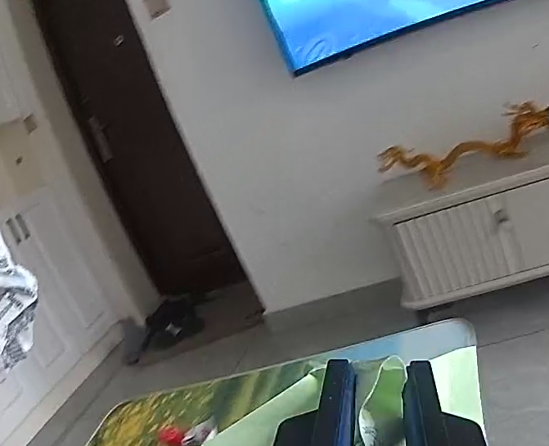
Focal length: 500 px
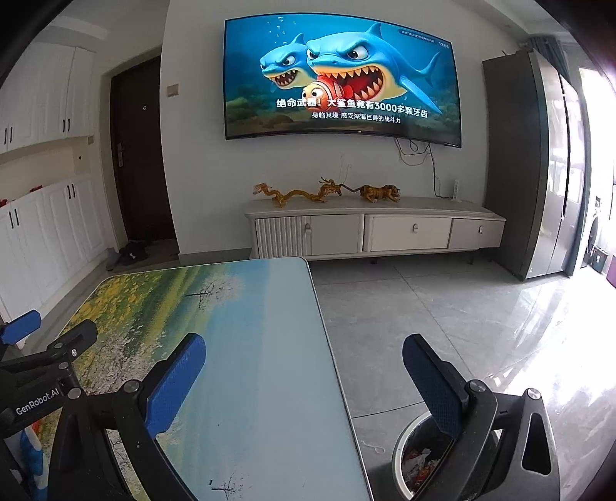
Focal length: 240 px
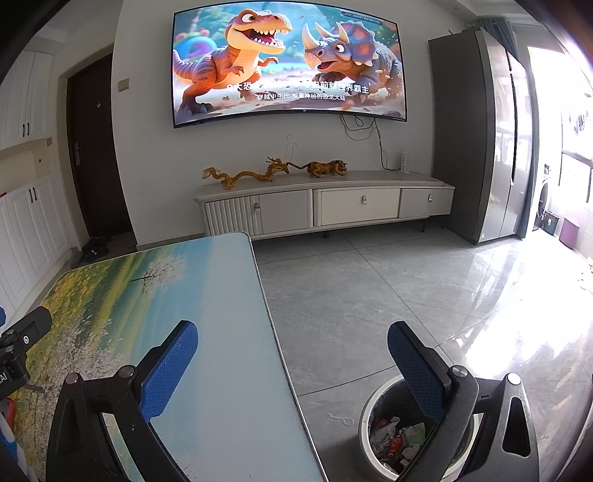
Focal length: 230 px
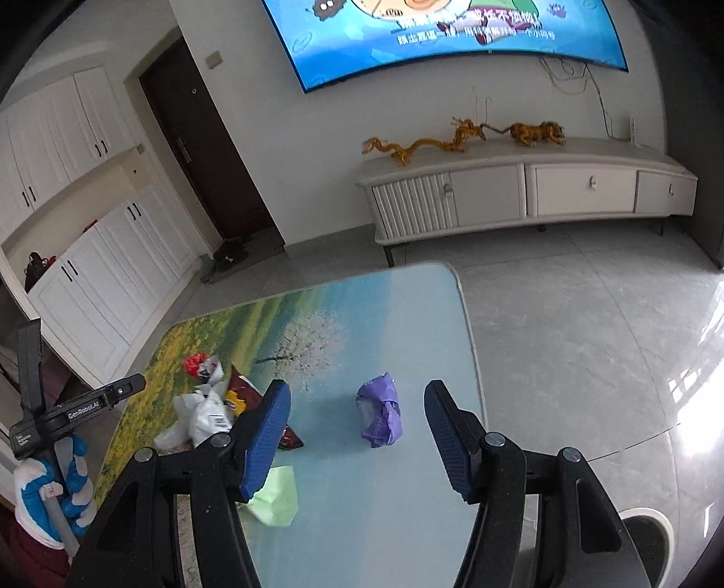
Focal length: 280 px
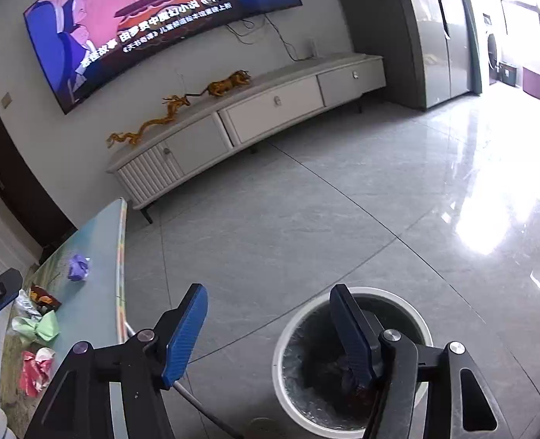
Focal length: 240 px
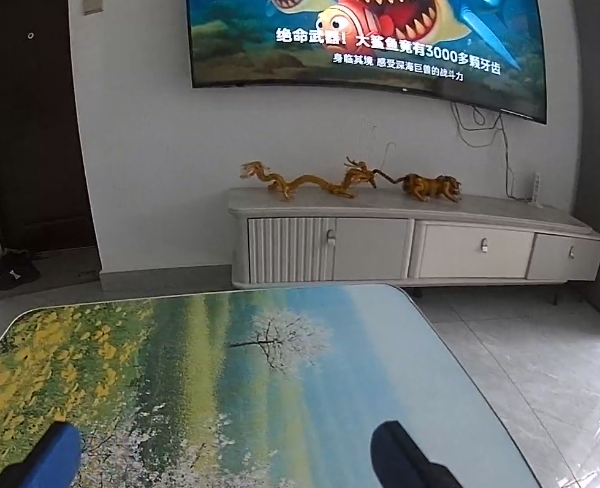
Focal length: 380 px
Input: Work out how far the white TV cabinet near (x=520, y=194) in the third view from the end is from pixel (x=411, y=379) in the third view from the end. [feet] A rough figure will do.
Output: 3 feet
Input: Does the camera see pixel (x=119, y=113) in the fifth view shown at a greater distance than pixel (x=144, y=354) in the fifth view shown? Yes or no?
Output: Yes
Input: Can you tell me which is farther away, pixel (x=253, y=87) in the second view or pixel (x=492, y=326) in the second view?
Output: Pixel (x=253, y=87) in the second view
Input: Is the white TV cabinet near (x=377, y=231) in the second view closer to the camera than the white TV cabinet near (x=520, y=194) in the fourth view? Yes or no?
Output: No
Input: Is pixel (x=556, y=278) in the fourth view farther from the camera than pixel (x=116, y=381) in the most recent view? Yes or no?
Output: Yes
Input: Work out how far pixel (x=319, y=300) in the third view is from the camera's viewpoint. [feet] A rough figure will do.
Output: 3 feet
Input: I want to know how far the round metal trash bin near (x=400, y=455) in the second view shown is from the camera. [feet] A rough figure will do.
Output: 1 foot
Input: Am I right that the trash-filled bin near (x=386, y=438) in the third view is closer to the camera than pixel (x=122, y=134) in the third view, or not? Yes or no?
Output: Yes
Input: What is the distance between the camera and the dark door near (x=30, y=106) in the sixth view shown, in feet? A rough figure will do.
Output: 6 feet
